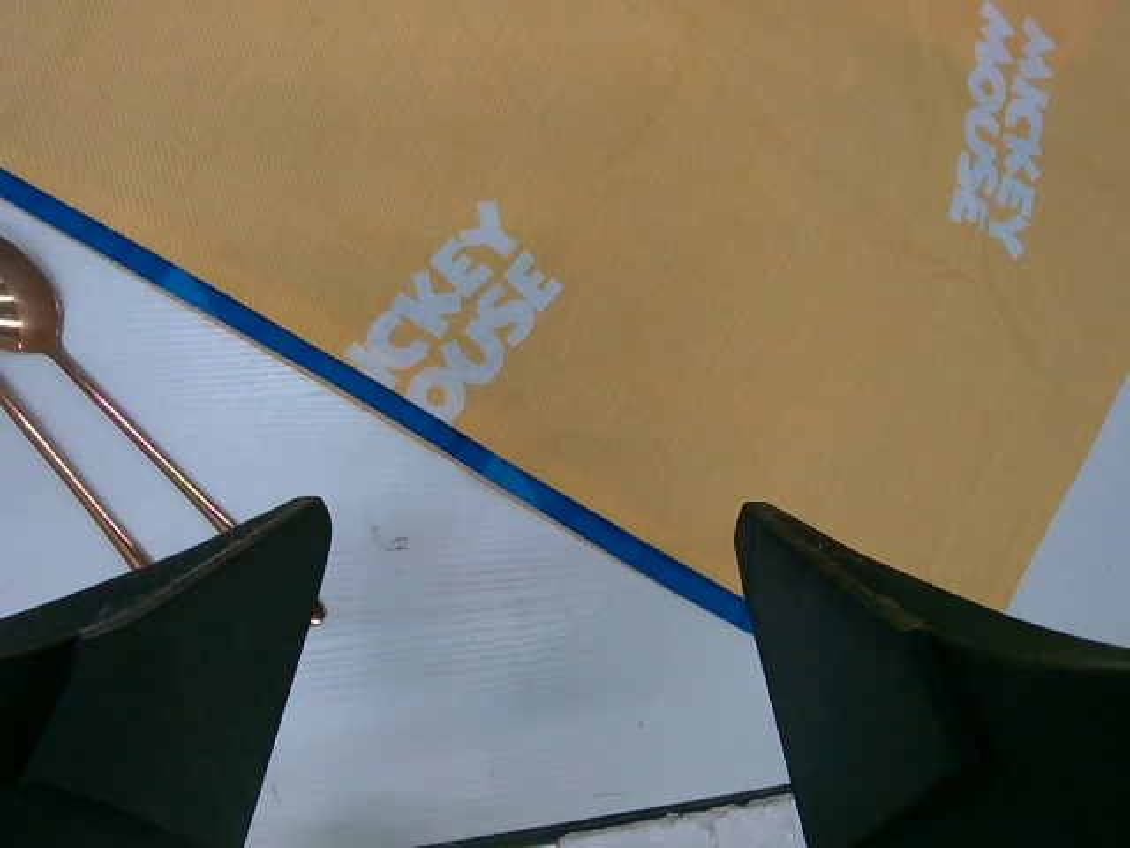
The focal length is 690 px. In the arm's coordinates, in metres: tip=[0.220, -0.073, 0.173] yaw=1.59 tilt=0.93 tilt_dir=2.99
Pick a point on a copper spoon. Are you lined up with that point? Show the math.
Copper spoon: pixel (29, 304)
Going straight down, the gripper lands at: (465, 482)
Gap right in the picture ≈ -0.170 m
Gap up in the picture ≈ 0.069 m
Picture right, in the arm's axes = (cos(yaw), sin(yaw)) = (cos(1.59), sin(1.59)) = (-0.019, 1.000)
Picture up, in the arm's axes = (-sin(yaw), cos(yaw)) = (-1.000, -0.019)
Move = gap right × picture right + gap up × picture up = -0.170 × (-0.019, 1.000) + 0.069 × (-1.000, -0.019) = (-0.066, -0.171) m
Target = tip + move = (0.220, -0.073) + (-0.066, -0.171) = (0.154, -0.244) m
Length of the move = √((-0.066)² + (-0.171)²) = 0.183 m
Lined up (within 0.02 m)? 0.183 ≥ 0.02, so no
